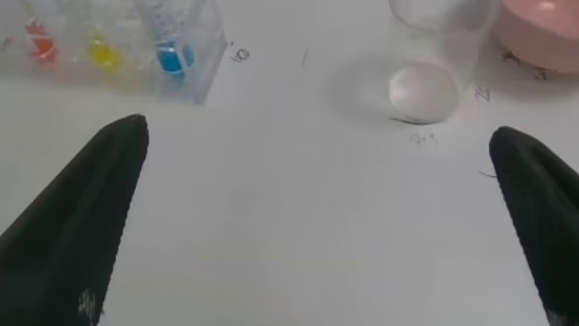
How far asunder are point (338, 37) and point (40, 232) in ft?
1.389

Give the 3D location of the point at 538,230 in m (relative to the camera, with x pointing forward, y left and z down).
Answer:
(0.100, -0.053, 0.014)

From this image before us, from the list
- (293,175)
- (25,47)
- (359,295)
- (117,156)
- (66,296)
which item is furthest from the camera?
(25,47)

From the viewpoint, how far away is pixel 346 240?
1.170 feet

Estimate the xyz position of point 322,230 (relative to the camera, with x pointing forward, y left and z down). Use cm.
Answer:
(36.2, -2.5, 5.3)

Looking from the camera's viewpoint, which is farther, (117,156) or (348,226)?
(348,226)

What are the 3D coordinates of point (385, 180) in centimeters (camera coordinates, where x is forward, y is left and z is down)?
(38.1, -7.8, 1.4)

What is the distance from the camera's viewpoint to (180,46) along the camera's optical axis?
0.407 metres

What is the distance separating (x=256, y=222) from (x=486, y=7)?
23.9 centimetres

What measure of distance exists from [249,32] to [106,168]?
1.353 feet

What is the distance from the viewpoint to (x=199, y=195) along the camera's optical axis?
38.8 centimetres

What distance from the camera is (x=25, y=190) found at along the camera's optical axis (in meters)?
0.406

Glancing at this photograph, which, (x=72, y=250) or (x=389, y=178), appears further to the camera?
(x=389, y=178)

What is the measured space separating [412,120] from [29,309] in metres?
0.374

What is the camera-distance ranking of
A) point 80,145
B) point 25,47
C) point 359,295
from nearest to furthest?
point 359,295 < point 80,145 < point 25,47

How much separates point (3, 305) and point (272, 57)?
1.362 ft

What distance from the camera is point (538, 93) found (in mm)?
414

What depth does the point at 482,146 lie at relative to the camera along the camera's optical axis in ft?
1.280

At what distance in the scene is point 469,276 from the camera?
33.5 centimetres

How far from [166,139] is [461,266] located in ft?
0.881

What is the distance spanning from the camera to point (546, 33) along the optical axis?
1.167ft

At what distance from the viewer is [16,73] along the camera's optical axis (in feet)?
1.593

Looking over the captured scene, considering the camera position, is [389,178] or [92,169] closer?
[92,169]
